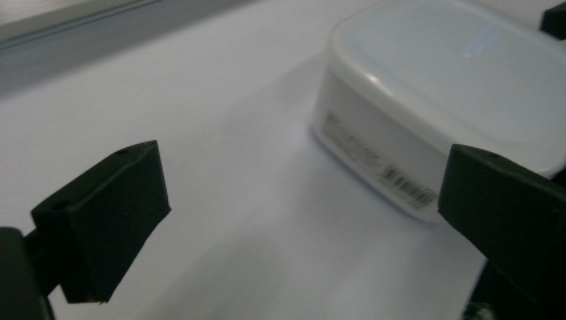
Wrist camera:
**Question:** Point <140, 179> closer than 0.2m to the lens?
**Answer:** yes

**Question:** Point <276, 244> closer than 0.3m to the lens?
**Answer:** yes

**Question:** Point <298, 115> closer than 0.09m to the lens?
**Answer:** no

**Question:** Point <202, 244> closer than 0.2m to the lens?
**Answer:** yes

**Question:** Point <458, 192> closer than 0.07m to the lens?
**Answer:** no

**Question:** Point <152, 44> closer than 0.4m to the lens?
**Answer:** yes

